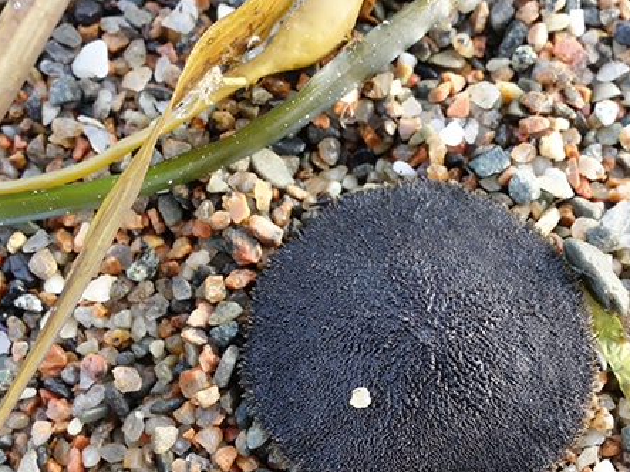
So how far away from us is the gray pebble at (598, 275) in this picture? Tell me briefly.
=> The depth is 28.9 centimeters.
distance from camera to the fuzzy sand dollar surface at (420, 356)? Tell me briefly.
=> 27.1 centimeters from the camera.
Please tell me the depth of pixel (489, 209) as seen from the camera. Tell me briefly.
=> It's about 29.5 centimeters away.
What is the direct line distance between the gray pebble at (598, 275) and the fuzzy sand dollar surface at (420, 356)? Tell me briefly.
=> I'd say 4.6 centimeters.
